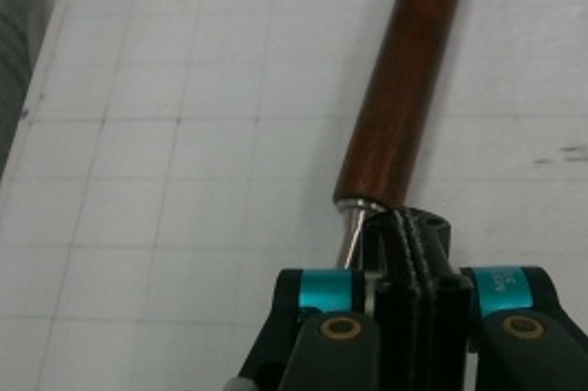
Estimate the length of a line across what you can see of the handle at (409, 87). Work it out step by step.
Physical size ~ 1.7 cm
Edge pixels: (372, 77), (432, 93)
Apparent size = sqrt((432 - 372)**2 + (93 - 77)**2) = 62 px
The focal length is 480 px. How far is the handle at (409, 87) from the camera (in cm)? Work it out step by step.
Distance from the camera = focal length * physical size / apparent size = 480 * 1.7 / 62 = 13.2 cm
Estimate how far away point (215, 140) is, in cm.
13.8
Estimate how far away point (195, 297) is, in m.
0.122
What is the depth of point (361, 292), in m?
0.081
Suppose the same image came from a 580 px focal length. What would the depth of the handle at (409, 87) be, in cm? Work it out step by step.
Distance from the camera = focal length * physical size / apparent size = 580 * 1.7 / 62 = 15.9 cm
